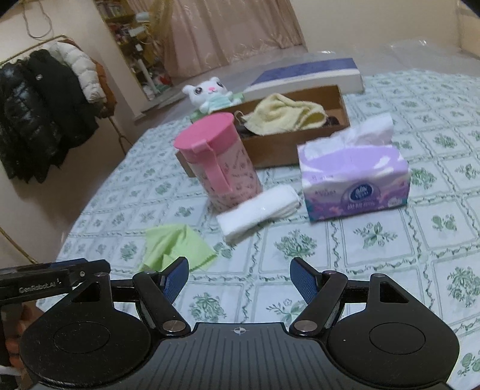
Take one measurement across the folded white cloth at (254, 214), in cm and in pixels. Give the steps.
Real span ≈ 11.7 cm
Edges: (221, 232), (296, 193)
Apparent span = √((296 − 221)² + (232 − 193)²) = 85 px
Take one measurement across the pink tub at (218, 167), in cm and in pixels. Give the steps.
Real span ≈ 8.2 cm
Edges: (193, 173), (246, 151)
Apparent span = √((246 − 193)² + (173 − 151)²) = 57 px
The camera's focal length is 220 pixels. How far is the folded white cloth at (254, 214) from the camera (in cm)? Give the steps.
Distance = focal length × real span / apparent span = 220 × 11.7 / 85 = 30.3 cm
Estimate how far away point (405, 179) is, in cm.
20.5
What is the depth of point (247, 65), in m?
1.46
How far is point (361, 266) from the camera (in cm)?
20.8
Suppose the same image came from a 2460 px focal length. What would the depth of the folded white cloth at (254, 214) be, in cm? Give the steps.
Distance = focal length × real span / apparent span = 2460 × 11.7 / 85 = 338.6 cm
